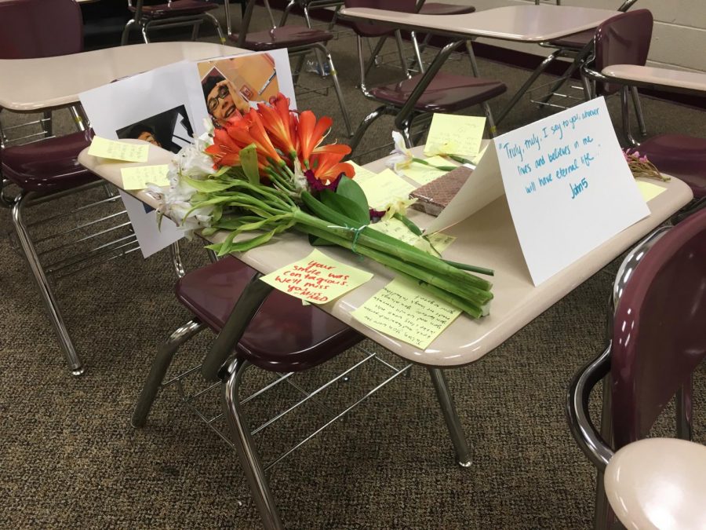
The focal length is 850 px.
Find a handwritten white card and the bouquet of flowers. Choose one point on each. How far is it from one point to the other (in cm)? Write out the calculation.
Handwritten white card: at (555, 187), depth ≈ 87.9 cm
Bouquet of flowers: at (300, 198), depth ≈ 94.6 cm
Offset in the image plane ≈ 26.8 cm
Depth offset = 94.6 - 87.9 = 6.7 cm
Straight-line distance = sqrt(offset in the image plane^2 + depth offset^2) = sqrt(26.8^2 + 6.7^2) = 27.6 cm
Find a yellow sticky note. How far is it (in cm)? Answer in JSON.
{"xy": [317, 278], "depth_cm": 85.5}
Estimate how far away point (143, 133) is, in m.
1.232
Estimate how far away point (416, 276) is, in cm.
82.4
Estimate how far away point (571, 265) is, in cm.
86.6
